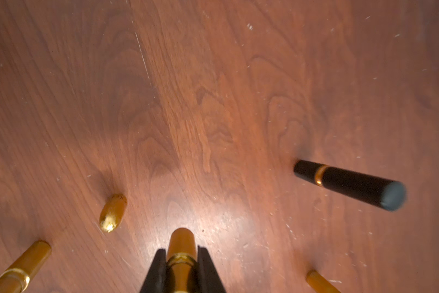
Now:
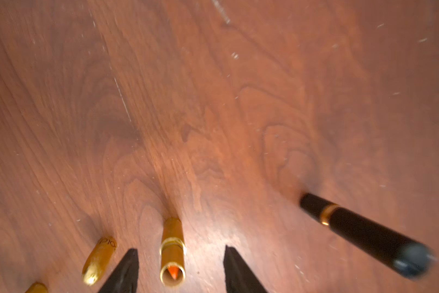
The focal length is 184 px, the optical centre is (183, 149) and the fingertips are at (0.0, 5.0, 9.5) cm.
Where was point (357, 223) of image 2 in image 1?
[347, 176]
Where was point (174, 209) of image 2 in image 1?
[185, 168]
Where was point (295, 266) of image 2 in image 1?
[286, 225]
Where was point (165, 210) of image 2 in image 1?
[176, 169]
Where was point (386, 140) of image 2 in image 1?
[364, 118]
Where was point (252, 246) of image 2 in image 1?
[252, 206]
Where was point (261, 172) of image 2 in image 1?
[264, 138]
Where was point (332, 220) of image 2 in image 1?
[324, 178]
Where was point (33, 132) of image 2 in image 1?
[45, 79]
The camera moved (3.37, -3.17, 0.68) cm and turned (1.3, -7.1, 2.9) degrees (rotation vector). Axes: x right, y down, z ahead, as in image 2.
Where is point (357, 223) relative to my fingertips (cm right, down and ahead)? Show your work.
Match in image 1: (347, 176)
Lens distortion: small
Corrected for the turn = (347, 176) rotated by (-1.3, 7.1, -2.9) degrees = (395, 174)
Shift in y = 174 - 223 = -49 px
Pixels from centre = 174 - 149 = 25 px
Depth = (focal length × move down - pixels from centre × move ahead) / shift = (184 × (-3.17) - 25 × 0.68) / (-49) = (-583.28 - 17) / (-49) = -600.28 / (-49) = 12.3 cm
Right of the camera ≈ 11.7 cm
Down from the camera ≈ 4.6 cm
From the fingertips = (right, down, depth) - fingertips = (11.7, 4.6, 12.3) - (0.0, 5.0, 9.5) = (11.7, -0.4, 2.8) cm
Between the fingers? no
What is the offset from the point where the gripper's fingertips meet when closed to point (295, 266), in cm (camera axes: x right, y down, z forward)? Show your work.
Match in image 1: (286, 225)
Lens distortion: small
Corrected for the turn = (286, 225) rotated by (-1.3, 7.1, -2.9) degrees = (324, 230)
Shift in y = 230 - 266 = -36 px
Pixels from centre = 230 - 149 = 81 px
Depth = (focal length × move down - pixels from centre × move ahead) / shift = (184 × (-3.17) - 81 × 0.68) / (-36) = (-583.28 - 55.08) / (-36) = -638.36 / (-36) = 17.7 cm
Right of the camera ≈ 10.8 cm
Down from the camera ≈ 10.5 cm
From the fingertips = (right, down, depth) - fingertips = (10.8, 10.5, 17.7) - (0.0, 5.0, 9.5) = (10.8, 5.5, 8.2) cm
Between the fingers? no
